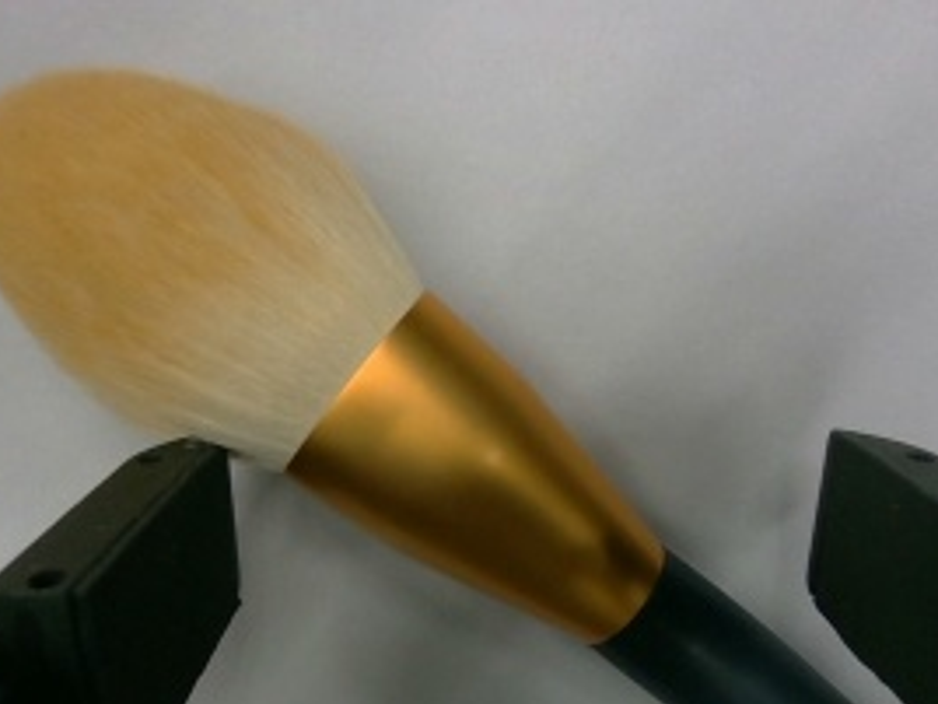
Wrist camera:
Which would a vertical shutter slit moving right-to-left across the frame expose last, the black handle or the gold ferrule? The gold ferrule.
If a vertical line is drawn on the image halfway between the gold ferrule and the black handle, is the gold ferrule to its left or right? Left.
